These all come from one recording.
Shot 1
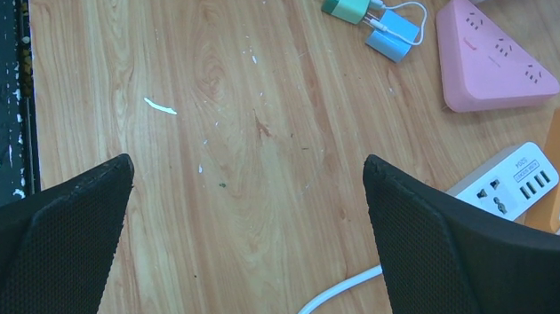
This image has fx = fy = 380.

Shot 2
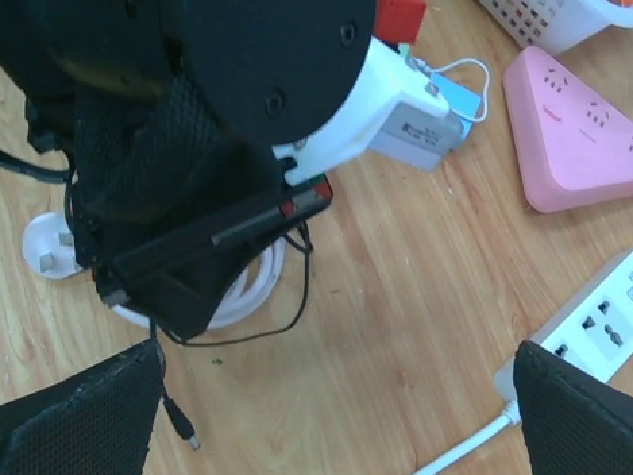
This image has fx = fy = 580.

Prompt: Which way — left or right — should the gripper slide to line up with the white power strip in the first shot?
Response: Right

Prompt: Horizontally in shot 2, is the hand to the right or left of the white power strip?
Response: Left

